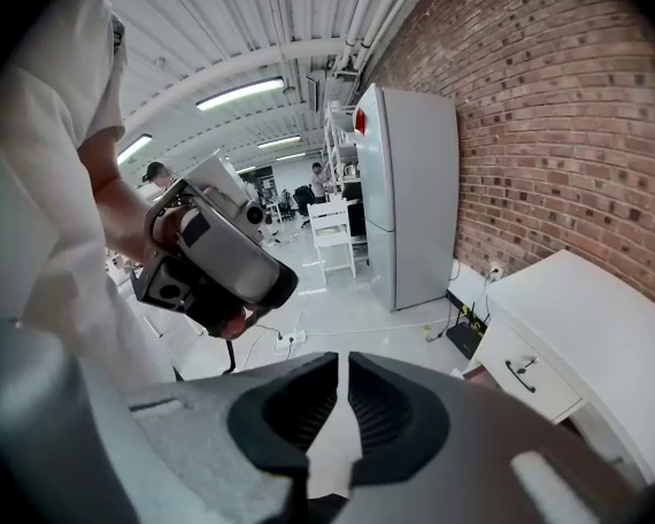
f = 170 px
**Estimate the real-world distance between pixel (257, 176) and pixel (299, 290).
[A] 447.6 centimeters [B] 206.2 centimeters**
[A] 447.6 centimeters

**Compute the depth of pixel (439, 246) in camera coordinates.
[A] 219.2 centimeters [B] 155.7 centimeters [C] 110.6 centimeters [D] 78.6 centimeters**
[C] 110.6 centimeters

**What's the range from the camera to pixel (241, 200)?
[A] 9.9 centimeters [B] 16.3 centimeters**
[B] 16.3 centimeters

**What distance separates pixel (299, 290) from the camera?
[A] 109.8 centimeters [B] 587.4 centimeters [C] 192.0 centimeters [D] 335.8 centimeters**
[C] 192.0 centimeters

**Tell me the distance from the viewpoint to pixel (431, 249).
[A] 235.6 centimeters [B] 1061.2 centimeters [C] 500.0 centimeters [D] 111.0 centimeters**
[D] 111.0 centimeters

**From the camera, how far is pixel (409, 346)?
[A] 361.8 centimeters [B] 100.5 centimeters [C] 190.7 centimeters [D] 686.4 centimeters**
[B] 100.5 centimeters

**Going by depth from the camera, is pixel (257, 176) the nearer one relative to pixel (222, 353)?
[A] Yes [B] No**
[B] No

